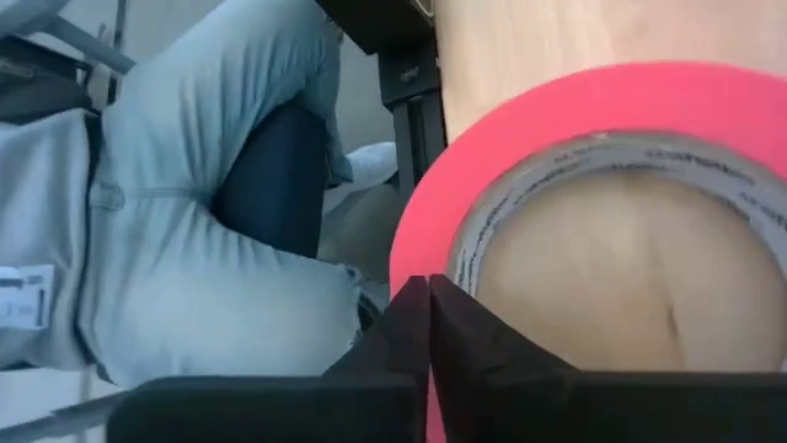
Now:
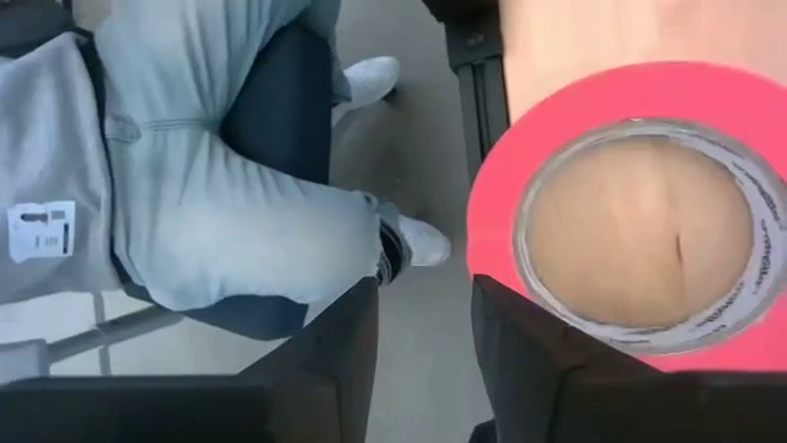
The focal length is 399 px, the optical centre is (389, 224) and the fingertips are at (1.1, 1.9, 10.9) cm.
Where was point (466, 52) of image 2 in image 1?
[401, 86]
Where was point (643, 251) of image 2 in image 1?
[622, 322]
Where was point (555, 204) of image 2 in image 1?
[509, 261]
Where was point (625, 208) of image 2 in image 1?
[594, 265]
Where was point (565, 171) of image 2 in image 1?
[519, 220]
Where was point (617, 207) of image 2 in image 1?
[585, 264]
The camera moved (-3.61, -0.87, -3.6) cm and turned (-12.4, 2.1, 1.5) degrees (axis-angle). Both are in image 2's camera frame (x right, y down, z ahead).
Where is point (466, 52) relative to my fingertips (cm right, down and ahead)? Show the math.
Same point in image 1: (401, 86)
Lens distortion: small
Corrected for the turn = (401, 86) rotated by (12.4, -2.1, -1.5) degrees = (382, -20)
Parallax in x = 382 - 466 = -84 px
Pixels from centre = 382 - 389 = -7 px
Depth = (focal length × move right - pixels from centre × move ahead) / parallax = (399 × (-3.61) - (-7) × (-3.6)) / (-84) = (-1440.39 - 25.2) / (-84) = -1465.59 / (-84) = 17.4 cm
Right of the camera = (x - centre x) × depth / focal length = (466 - 389) × 17.4 / 399 = 3.4 cm
Down from the camera = (y - centre y) × depth / focal length = (52 - 224) × 17.4 / 399 = -7.5 cm
Offset = (right, down, depth) - fingertips = (3.4, -7.5, 17.4) - (1.1, 1.9, 10.9) = (2.3, -9.4, 6.5) cm
Between the fingers? no
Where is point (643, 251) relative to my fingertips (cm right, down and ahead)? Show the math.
Same point in image 1: (622, 322)
Lens distortion: small
Corrected for the turn = (622, 322) rotated by (12.4, -2.1, -1.5) degrees = (598, 227)
Parallax in x = 598 - 643 = -45 px
Pixels from centre = 598 - 389 = 209 px
Depth = (focal length × move right - pixels from centre × move ahead) / parallax = (399 × (-3.61) - 209 × (-3.6)) / (-45) = (-1440.39 - (-752.4)) / (-45) = -687.99 / (-45) = 15.3 cm
Right of the camera ≈ 9.9 cm
Down from the camera ≈ 1.1 cm
Offset = (right, down, depth) - fingertips = (9.9, 1.1, 15.3) - (1.1, 1.9, 10.9) = (8.8, -0.8, 4.4) cm
Between the fingers? no
